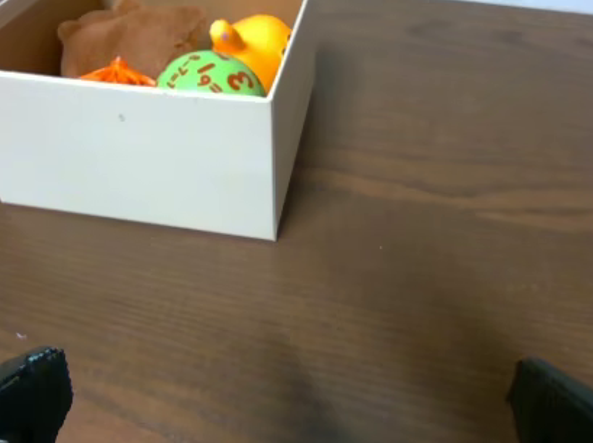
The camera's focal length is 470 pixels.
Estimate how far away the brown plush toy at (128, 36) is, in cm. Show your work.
Real size ~ 9.9 cm
Edges: (58, 36), (202, 36)
Size in pixels = 202 - 58 = 144 px
Distance = focal length * real size / size in pixels = 470 * 9.9 / 144 = 32.3 cm
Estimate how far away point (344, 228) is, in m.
0.298
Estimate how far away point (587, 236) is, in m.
0.294
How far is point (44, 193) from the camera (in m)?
0.294
